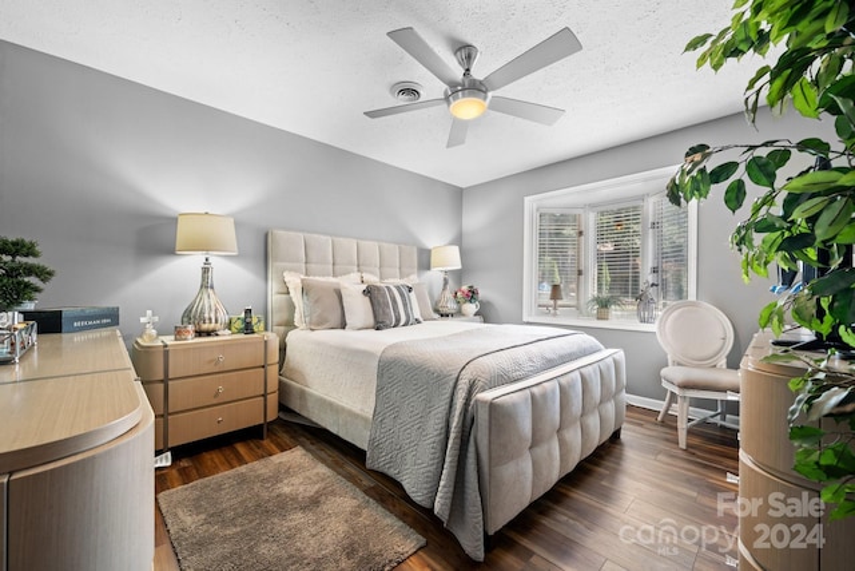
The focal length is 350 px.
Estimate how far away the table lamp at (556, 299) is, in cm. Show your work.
Opposite edges: (556, 283), (556, 314)
Physical size ≈ 37.6 cm
Size in pixels = 314 - 283 = 31 px
Distance = focal length × physical size / size in pixels = 350 × 37.6 / 31 = 424.5 cm
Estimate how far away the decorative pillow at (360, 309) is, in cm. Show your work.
Opposite edges: (355, 284), (360, 330)
Physical size ≈ 38.6 cm
Size in pixels = √((360 - 355)² + (330 - 284)²) = 46 px
Distance = focal length × physical size / size in pixels = 350 × 38.6 / 46 = 293.7 cm
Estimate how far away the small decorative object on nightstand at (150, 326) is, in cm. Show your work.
Opposite edges: (148, 309), (148, 342)
Physical size ≈ 22.3 cm
Size in pixels = 342 - 309 = 33 px
Distance = focal length × physical size / size in pixels = 350 × 22.3 / 33 = 236.5 cm
